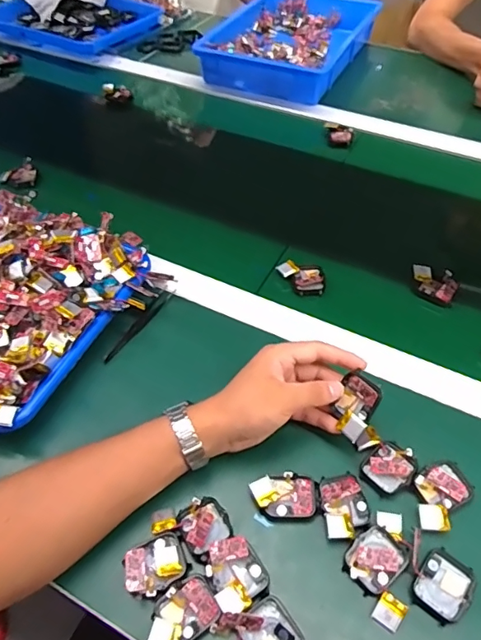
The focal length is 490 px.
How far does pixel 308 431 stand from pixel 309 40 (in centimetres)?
78.3

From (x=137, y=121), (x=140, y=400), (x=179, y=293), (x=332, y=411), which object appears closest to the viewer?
(x=332, y=411)

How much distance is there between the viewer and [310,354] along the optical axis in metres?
0.424

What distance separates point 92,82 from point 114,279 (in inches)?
29.48

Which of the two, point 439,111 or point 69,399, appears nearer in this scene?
point 69,399

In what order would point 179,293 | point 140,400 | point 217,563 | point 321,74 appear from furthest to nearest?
point 321,74 → point 179,293 → point 140,400 → point 217,563

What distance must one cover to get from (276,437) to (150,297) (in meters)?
0.206

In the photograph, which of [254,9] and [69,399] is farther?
[254,9]

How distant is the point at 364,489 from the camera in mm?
418

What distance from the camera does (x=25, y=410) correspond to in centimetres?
44.0

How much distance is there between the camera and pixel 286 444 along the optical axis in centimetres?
44.2

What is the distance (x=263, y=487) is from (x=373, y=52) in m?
0.929

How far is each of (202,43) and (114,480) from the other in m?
0.730

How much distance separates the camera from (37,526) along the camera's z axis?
35.3 cm

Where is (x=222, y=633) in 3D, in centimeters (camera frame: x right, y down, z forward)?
(-1.3, 22.9, 35.8)

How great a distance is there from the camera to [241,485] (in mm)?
422

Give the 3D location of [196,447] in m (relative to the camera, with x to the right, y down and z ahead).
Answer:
(-0.035, 0.102, 0.394)

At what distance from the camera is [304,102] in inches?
31.60

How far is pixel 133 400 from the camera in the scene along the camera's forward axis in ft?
1.621

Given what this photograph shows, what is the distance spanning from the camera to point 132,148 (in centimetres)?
187.6

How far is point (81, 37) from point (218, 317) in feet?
2.319

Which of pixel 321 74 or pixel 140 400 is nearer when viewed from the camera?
pixel 140 400

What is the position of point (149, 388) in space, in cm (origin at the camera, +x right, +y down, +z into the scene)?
(-9.3, 7.1, 50.4)
